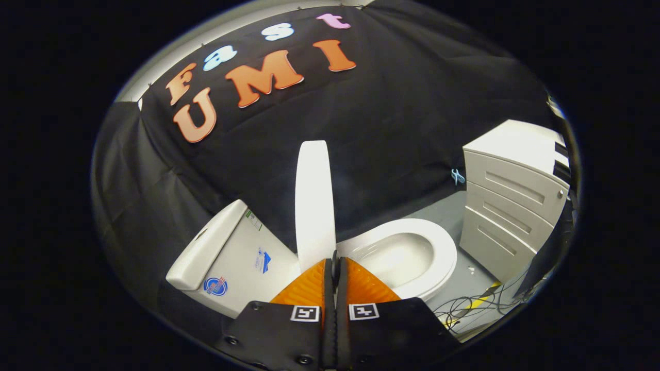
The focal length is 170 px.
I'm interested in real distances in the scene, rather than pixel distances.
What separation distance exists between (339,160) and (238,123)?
2.190 ft

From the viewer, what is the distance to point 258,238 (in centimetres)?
44.6

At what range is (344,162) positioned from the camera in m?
1.020

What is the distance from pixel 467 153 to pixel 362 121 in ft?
2.169

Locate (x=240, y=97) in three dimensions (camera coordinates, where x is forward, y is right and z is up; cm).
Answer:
(70.8, -54.0, 62.5)

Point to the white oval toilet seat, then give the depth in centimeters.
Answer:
[443,247], 38.3 centimeters

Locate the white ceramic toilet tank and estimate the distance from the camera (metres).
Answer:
(232,257), 0.305 metres

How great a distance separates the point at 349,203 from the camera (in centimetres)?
116.8

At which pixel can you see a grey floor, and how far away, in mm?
[443, 208], 1081 mm

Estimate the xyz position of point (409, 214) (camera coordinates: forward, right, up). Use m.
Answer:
(1.222, 0.586, -0.193)

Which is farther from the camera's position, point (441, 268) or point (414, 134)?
point (414, 134)

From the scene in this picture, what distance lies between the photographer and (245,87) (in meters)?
0.686

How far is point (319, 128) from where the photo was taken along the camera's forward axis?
35.20 inches

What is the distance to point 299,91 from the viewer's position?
771 millimetres

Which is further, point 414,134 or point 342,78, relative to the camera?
point 414,134

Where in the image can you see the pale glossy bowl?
[399,255]

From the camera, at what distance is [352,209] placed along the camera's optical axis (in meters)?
1.198

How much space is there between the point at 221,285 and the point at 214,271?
0.036 m

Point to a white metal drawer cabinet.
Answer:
[508, 204]

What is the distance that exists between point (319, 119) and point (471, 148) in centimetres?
77.5

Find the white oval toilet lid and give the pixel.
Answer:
[314,201]

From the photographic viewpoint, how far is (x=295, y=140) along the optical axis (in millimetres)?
905

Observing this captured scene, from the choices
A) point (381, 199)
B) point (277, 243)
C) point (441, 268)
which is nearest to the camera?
point (441, 268)
